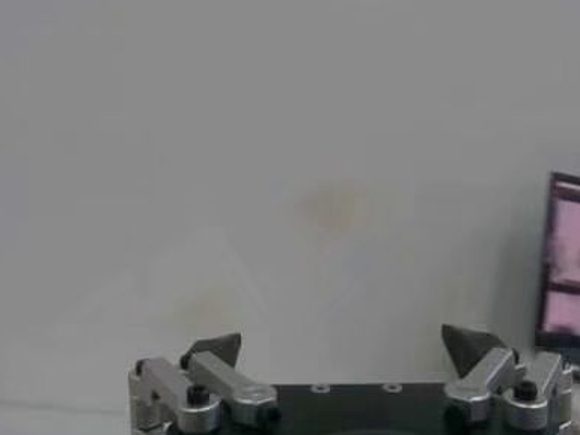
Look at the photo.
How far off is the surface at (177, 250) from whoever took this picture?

27.1 inches.

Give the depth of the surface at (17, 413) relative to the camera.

25.1 inches.

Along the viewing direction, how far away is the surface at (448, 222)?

28.9 inches.

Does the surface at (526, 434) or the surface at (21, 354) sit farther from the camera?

The surface at (21, 354).

